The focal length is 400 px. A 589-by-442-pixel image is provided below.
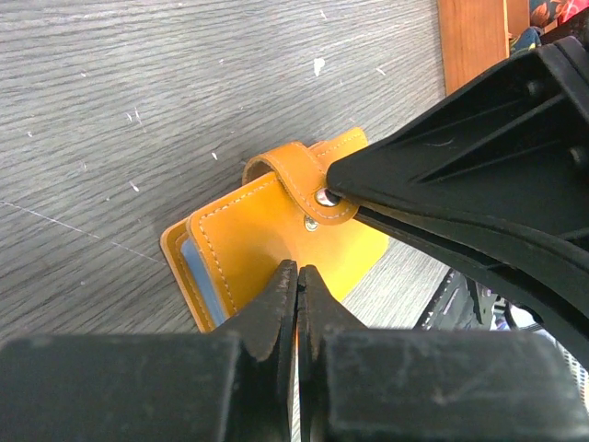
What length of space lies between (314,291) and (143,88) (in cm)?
8.5

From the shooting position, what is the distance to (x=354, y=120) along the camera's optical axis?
0.224 metres

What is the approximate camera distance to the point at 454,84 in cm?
32.1

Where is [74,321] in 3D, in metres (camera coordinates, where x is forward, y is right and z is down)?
(0.115, -0.063, 0.029)

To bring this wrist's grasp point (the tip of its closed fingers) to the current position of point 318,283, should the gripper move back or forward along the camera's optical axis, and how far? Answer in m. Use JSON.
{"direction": "back", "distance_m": 0.029}

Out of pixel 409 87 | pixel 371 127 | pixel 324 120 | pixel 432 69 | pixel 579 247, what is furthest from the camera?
pixel 432 69

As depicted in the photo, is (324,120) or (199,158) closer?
(199,158)

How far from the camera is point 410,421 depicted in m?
0.029

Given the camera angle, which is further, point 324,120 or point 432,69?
point 432,69

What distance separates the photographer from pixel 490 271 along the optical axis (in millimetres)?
117

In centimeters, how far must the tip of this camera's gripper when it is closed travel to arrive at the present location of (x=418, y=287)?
17.3

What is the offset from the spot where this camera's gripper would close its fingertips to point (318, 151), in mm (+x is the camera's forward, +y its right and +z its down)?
(13, 10, -47)

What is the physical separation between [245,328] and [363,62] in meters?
0.192

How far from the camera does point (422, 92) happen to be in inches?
11.57

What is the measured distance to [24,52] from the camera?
0.105m

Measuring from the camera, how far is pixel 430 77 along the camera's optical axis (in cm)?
30.3

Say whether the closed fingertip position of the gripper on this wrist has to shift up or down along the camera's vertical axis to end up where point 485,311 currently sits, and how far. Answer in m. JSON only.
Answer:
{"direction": "down", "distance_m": 0.071}

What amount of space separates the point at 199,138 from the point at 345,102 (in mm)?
101

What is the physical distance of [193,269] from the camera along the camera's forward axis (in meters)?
0.131

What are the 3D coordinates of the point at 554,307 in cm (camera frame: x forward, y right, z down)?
(10.5, 7.0, 2.3)

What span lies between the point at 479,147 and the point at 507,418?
0.101 metres

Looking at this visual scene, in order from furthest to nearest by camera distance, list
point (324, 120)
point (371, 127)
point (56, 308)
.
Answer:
point (371, 127) → point (324, 120) → point (56, 308)

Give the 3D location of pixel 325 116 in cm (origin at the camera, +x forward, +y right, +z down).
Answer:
(20.3, 1.6, -5.3)

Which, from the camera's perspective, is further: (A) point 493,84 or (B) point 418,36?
(B) point 418,36

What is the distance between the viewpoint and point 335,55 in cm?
21.0

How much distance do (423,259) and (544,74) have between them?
7.90 inches
